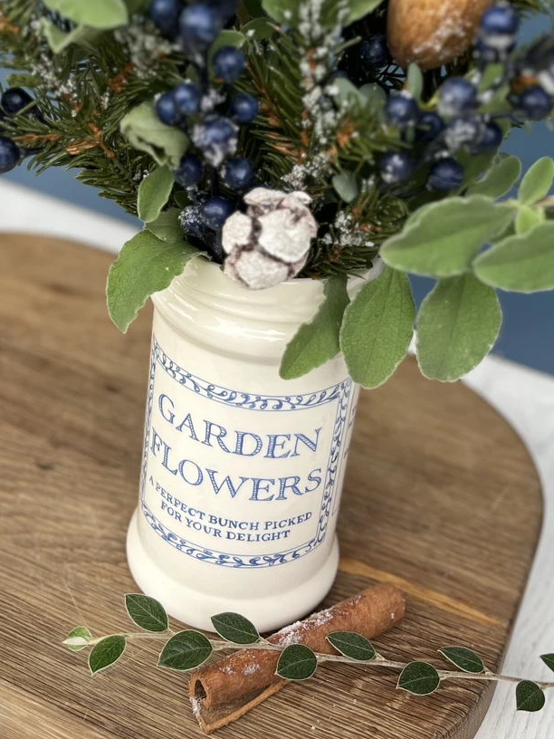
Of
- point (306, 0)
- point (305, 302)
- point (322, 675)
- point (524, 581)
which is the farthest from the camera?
point (524, 581)

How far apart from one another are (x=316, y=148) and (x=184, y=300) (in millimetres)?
123

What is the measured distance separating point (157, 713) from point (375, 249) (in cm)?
29

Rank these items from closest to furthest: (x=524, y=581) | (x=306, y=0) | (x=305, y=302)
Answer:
1. (x=306, y=0)
2. (x=305, y=302)
3. (x=524, y=581)

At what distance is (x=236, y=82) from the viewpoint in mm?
408

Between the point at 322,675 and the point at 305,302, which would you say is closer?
the point at 305,302

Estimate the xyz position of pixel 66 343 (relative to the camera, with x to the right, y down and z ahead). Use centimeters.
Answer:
(-19, -2, 84)

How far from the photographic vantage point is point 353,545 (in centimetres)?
68

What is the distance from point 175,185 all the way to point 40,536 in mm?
296

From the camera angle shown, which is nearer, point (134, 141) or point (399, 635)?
point (134, 141)

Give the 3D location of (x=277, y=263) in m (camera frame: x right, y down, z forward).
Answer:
(0.00, -0.05, 0.40)

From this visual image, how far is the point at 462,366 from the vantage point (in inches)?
17.5

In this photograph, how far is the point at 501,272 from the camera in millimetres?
368

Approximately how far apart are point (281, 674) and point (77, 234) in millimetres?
763

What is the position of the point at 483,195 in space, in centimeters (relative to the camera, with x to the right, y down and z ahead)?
(9, -8, 41)

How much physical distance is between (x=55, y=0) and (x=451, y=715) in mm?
443

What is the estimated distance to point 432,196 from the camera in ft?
1.41

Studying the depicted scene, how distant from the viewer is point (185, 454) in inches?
20.7

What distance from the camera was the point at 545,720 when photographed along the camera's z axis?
61 centimetres

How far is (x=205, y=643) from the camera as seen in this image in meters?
0.53

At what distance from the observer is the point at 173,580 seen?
0.58 meters

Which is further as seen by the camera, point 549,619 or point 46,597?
point 549,619

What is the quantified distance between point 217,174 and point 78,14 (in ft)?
0.36
